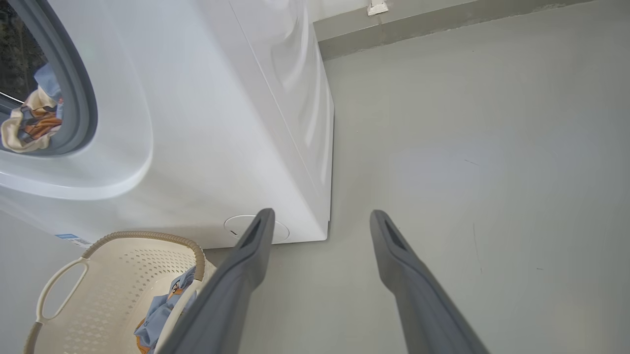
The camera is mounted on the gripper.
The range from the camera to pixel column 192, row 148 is 25.6 cm.
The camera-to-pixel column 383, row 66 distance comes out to 75.0 cm.
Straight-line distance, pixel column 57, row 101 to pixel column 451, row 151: 61.0 cm.
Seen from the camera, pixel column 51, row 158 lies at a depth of 31.4 cm.
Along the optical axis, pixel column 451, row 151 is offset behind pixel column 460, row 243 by 11.0 cm.
